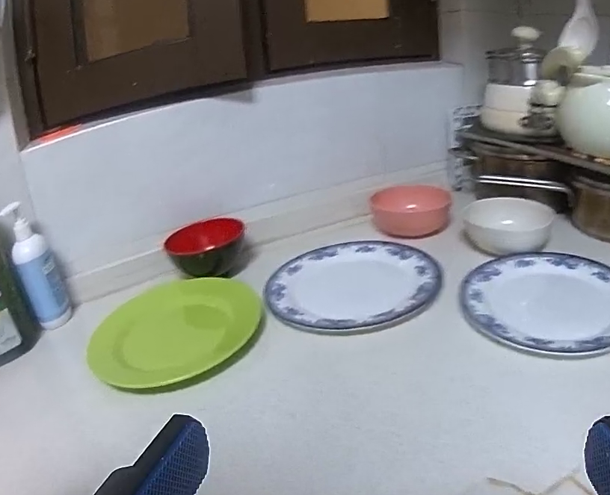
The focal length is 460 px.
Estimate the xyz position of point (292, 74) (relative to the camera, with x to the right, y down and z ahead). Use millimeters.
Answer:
(-30, -294, 748)

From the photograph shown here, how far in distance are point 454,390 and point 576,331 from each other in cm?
15.7

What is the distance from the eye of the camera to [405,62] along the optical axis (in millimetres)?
814

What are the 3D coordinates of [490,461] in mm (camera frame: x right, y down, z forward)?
(133, 160, 296)

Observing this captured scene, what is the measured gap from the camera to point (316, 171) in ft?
2.488

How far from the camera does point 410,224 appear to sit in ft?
2.159

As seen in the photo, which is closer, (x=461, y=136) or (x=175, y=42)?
(x=175, y=42)

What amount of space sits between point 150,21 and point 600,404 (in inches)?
29.14

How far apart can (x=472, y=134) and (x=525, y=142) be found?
0.112m

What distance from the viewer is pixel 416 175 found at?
829 mm

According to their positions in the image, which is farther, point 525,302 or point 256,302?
point 256,302

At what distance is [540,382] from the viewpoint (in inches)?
14.10

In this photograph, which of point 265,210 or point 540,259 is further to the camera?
point 265,210

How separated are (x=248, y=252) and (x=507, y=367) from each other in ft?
1.453

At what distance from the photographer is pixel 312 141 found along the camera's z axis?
29.01 inches

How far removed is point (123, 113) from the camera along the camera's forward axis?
63.5cm

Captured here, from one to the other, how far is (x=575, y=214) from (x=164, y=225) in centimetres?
63.6

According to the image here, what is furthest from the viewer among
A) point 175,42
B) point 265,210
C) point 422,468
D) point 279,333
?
point 265,210

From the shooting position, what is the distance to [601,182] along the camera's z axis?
550mm

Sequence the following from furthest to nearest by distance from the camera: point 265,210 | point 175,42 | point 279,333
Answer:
point 265,210 → point 175,42 → point 279,333

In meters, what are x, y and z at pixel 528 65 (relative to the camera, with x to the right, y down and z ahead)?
(0.351, -0.309, 0.651)

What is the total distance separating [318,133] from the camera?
736 millimetres

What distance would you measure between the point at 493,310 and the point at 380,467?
9.28 inches
